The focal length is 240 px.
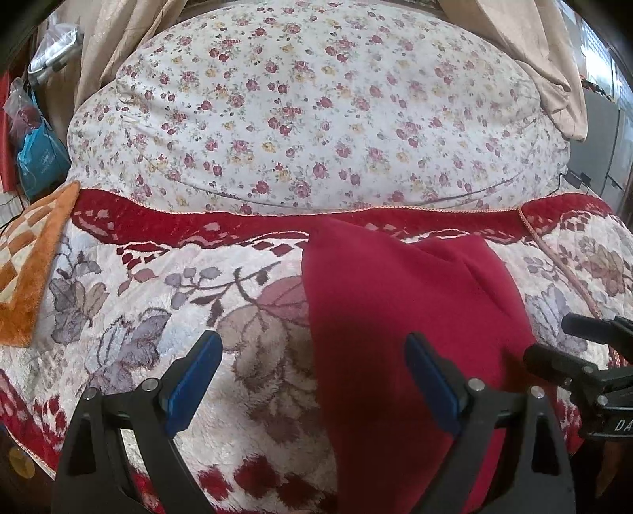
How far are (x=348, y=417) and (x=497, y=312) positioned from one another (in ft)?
0.443

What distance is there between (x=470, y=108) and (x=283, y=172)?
0.506 meters

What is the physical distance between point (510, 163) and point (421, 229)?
0.382 meters

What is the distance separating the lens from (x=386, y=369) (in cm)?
12.9

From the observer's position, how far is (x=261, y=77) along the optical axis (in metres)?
0.387

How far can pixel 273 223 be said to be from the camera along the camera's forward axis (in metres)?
0.409

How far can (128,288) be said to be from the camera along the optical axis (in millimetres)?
276

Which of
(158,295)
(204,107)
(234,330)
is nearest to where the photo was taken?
(234,330)

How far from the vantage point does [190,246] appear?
12.66 inches

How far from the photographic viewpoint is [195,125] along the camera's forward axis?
0.414m

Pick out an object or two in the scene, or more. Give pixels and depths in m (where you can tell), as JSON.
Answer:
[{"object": "orange checked mat", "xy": [28, 269]}, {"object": "big flowered white duvet", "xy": [317, 119], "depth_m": 0.408}, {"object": "floral plush blanket", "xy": [158, 301], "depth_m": 0.233}, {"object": "dark red garment", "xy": [400, 316], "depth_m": 0.149}]

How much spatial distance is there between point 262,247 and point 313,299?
17.8 centimetres

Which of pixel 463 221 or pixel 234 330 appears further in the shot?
pixel 463 221

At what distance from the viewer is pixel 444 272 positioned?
0.177 m

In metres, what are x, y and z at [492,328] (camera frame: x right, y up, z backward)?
(0.132, -0.046, -0.139)

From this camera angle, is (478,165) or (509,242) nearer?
(509,242)

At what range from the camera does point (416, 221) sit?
1.396 ft

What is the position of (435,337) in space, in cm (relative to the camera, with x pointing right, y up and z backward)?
(7.9, -4.7, -13.8)
